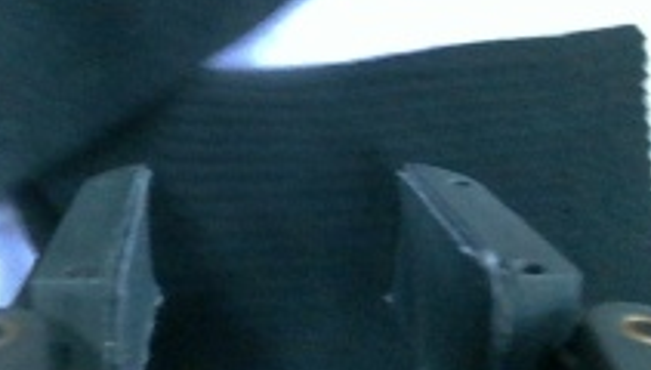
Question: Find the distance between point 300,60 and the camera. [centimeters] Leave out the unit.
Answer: 13.5

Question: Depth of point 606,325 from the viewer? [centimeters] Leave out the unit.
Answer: 7.3

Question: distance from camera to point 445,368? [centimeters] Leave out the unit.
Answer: 8.9

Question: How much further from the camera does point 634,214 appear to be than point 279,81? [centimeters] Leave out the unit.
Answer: 2.5

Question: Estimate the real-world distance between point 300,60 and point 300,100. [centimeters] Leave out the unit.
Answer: 1.4

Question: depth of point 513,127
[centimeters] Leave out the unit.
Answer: 13.9

